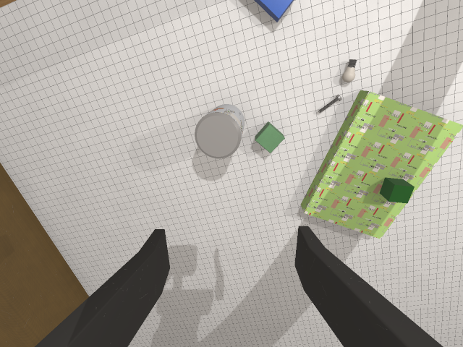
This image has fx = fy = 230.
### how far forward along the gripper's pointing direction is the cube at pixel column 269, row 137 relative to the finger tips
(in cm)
30.1 cm

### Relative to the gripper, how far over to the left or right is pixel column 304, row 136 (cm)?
right by 13.9 cm

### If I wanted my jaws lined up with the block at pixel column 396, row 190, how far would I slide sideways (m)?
right by 0.277 m

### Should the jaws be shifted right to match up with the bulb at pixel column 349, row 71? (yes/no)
yes

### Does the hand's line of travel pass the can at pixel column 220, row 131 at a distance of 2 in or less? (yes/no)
yes

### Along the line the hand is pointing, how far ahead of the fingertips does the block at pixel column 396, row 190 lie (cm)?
25.1 cm

